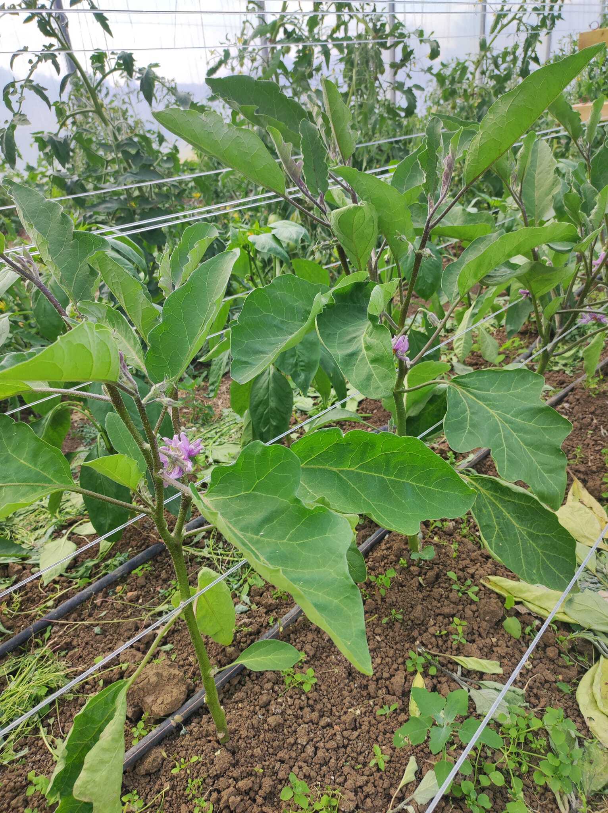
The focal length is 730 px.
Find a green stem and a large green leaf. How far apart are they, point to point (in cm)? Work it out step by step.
Green stem: at (199, 644), depth ≈ 68.6 cm
Large green leaf: at (289, 540), depth ≈ 54.0 cm
Offset in the image plane ≈ 15.3 cm
Depth offset = 68.6 - 54.0 = 14.6 cm
Total distance = √(offset in the image plane² + depth offset²) = √(15.3² + 14.6²) = 21.1 cm
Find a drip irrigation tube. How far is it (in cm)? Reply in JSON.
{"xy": [225, 674], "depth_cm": 81.2}
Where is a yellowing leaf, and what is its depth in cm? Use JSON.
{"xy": [529, 596], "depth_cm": 88.5}
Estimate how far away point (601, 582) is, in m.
0.926
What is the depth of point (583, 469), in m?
1.101
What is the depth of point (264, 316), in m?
0.688
